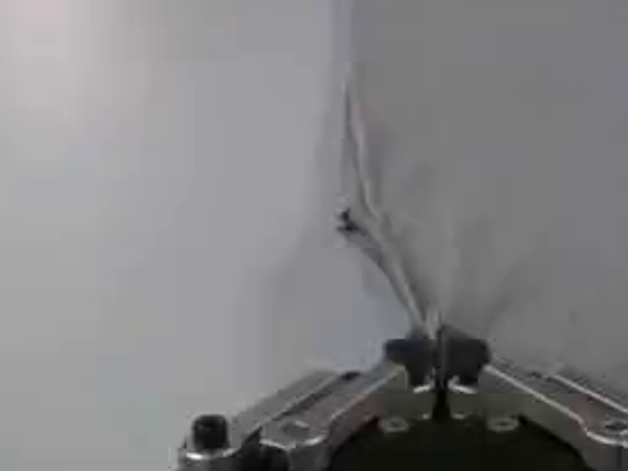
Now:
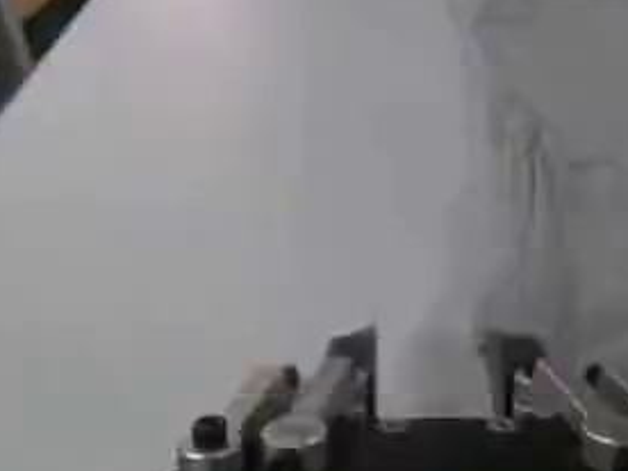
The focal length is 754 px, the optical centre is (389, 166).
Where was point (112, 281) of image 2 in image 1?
out of view
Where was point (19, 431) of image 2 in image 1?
out of view
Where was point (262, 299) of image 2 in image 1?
out of view
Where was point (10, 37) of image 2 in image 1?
out of view
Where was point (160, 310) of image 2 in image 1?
out of view
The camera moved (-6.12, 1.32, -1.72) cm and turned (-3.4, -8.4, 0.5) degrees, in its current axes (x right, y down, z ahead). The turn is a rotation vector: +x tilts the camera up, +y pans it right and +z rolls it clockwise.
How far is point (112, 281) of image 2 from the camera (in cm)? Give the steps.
Match in image 1: out of view, so can't triangulate
Depth by eye ≈ 30.4 cm
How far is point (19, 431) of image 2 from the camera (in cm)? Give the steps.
Match in image 1: out of view, so can't triangulate
Depth by eye ≈ 25.1 cm
